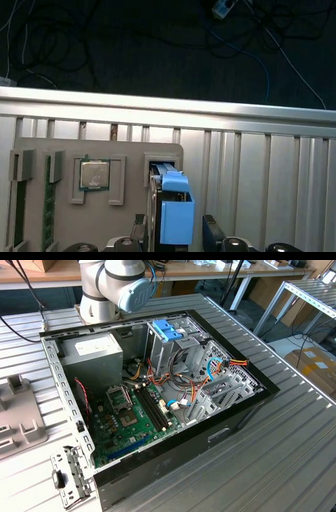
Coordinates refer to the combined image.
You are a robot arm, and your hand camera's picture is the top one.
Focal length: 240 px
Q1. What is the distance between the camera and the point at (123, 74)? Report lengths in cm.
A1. 114.8 cm.

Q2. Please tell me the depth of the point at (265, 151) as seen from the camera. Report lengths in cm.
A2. 32.1 cm.

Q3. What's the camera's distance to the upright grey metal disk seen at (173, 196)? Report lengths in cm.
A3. 15.3 cm.

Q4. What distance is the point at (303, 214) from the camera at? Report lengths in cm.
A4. 31.9 cm.

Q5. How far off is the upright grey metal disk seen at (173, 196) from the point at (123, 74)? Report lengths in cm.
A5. 105.7 cm.

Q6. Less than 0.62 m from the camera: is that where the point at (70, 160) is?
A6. Yes.

